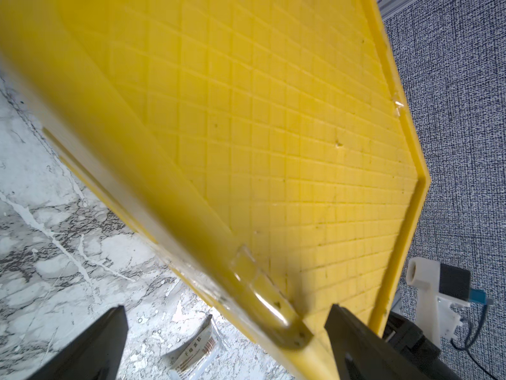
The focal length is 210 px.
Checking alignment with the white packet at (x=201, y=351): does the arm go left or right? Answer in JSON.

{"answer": "left"}

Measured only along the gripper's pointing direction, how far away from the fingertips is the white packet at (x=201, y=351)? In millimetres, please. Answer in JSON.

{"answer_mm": 106}

